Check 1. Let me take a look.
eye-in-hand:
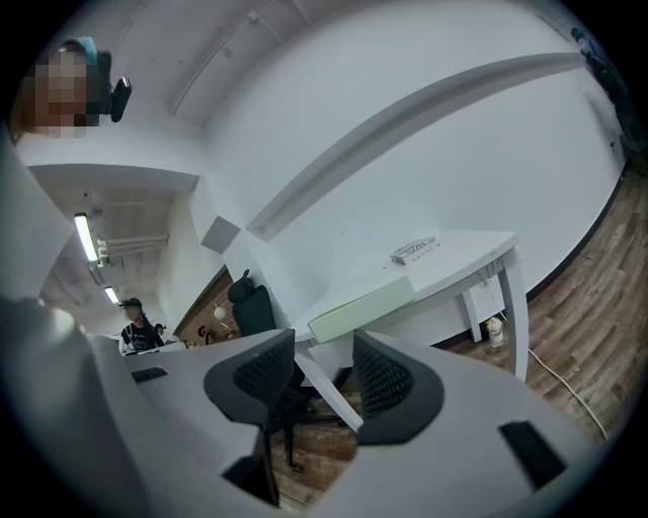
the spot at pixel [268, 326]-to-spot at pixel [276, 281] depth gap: 24 centimeters
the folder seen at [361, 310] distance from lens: 32 centimeters
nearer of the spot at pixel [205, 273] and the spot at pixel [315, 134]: the spot at pixel [315, 134]
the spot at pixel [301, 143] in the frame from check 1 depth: 83 centimeters
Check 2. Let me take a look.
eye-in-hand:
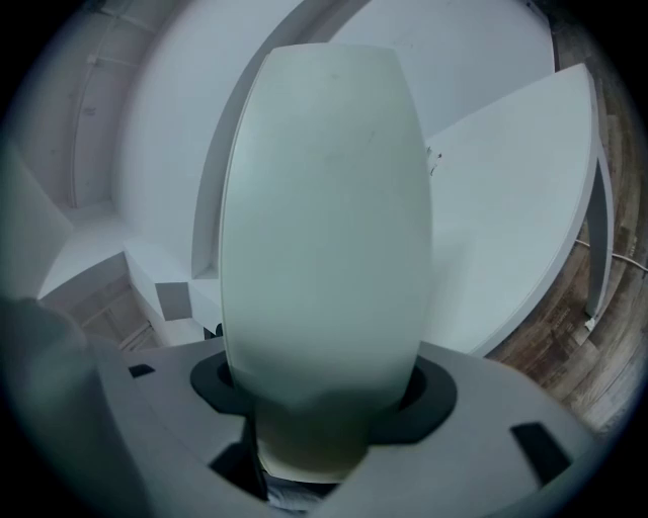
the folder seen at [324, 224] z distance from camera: 5 centimeters
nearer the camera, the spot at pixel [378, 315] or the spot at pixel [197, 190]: the spot at pixel [378, 315]
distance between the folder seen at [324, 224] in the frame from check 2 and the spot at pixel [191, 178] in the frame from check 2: 83 centimeters
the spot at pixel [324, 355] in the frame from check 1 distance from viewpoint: 118 centimeters
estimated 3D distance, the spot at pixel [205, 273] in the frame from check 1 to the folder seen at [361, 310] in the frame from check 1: 203 centimeters
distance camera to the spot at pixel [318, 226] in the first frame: 104 centimeters
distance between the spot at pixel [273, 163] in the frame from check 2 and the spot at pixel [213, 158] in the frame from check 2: 75 centimeters
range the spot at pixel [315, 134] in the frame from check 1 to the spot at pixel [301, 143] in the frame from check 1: 11 centimeters
